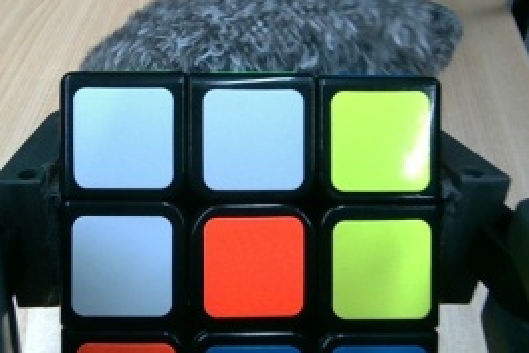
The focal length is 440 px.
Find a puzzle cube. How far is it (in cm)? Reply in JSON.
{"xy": [253, 234], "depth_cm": 7.3}
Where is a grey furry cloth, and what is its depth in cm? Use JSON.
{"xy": [297, 27], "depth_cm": 12.2}
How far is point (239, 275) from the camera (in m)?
0.073
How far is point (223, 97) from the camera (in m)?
0.073
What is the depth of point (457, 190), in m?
0.074
